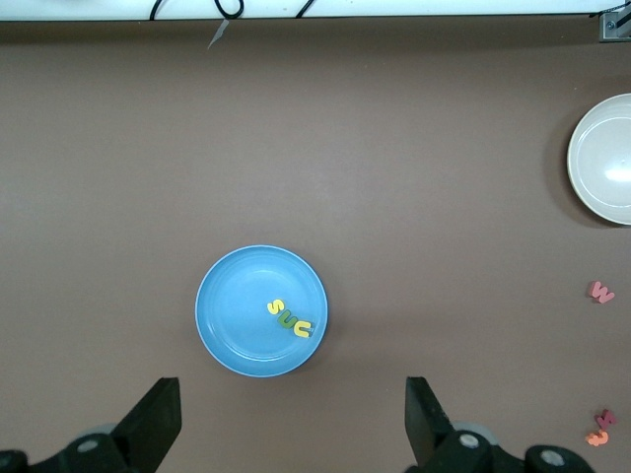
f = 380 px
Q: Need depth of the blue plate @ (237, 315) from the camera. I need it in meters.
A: 0.587 m
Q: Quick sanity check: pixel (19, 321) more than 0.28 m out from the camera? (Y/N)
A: Y
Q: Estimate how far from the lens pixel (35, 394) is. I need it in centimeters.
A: 59.3 cm
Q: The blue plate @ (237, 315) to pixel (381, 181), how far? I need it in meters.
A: 0.302 m
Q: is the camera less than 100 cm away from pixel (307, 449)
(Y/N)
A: Y
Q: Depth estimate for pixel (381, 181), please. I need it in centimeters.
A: 58.9 cm
